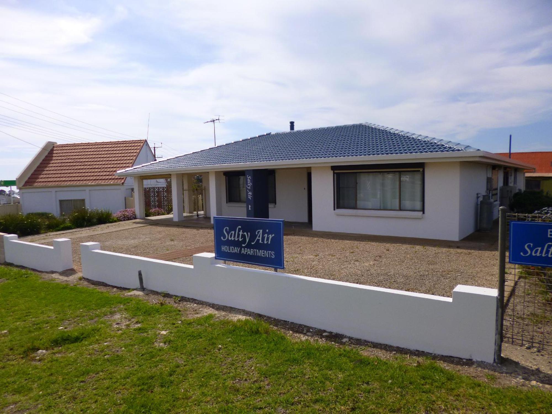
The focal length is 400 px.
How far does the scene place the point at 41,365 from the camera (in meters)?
4.89

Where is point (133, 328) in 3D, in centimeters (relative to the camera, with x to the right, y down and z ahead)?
(-207, 177, 585)

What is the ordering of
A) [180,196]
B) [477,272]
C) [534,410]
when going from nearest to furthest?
[534,410]
[477,272]
[180,196]

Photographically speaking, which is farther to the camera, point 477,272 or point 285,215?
point 285,215

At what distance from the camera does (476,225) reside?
14031 millimetres

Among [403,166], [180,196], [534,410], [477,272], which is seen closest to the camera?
[534,410]

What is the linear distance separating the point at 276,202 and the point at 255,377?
13.8m

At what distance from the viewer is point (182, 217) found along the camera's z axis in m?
19.7

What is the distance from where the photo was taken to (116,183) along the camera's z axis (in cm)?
2356

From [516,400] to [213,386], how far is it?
113 inches

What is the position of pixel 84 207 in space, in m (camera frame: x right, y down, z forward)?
(-11.20, 0.01, 23.41)

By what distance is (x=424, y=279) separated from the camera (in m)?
7.71

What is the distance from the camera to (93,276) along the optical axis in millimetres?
9086

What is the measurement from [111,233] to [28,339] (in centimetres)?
1153

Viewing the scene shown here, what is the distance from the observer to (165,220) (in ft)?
66.7

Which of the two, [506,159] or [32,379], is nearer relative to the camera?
[32,379]

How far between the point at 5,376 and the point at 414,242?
10.2 meters

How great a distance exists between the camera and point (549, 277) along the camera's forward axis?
17.6 ft

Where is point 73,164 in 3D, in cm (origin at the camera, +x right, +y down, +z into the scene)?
(-1298, -272, 2575)

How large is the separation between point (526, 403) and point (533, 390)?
0.91 feet

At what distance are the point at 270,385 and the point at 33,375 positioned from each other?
9.17ft

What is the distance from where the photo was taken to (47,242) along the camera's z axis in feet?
48.7

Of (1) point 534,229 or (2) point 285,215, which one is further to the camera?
(2) point 285,215
